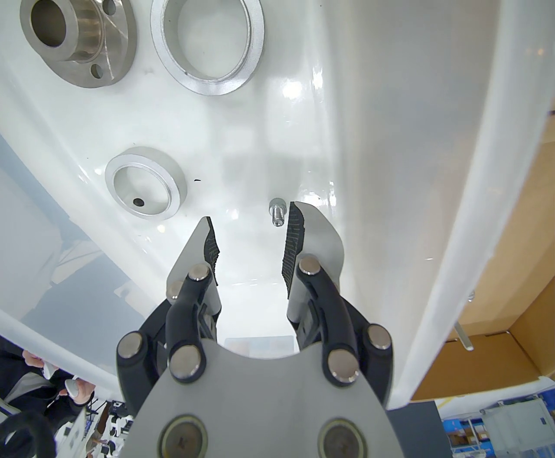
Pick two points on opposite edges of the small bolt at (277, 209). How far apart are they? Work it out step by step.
Physical span ≈ 2.1 cm
Edges: (277, 197), (277, 227)
Span in the image = 227 − 197 = 30 px
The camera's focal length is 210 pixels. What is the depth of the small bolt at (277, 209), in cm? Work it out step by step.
Depth = focal length × physical span / span in the image = 210 × 2.1 / 30 = 14.7 cm
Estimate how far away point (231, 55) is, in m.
0.097
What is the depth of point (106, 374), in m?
0.137
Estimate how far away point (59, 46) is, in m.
0.080
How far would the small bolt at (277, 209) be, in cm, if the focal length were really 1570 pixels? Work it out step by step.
Depth = focal length × physical span / span in the image = 1570 × 2.1 / 30 = 109.9 cm
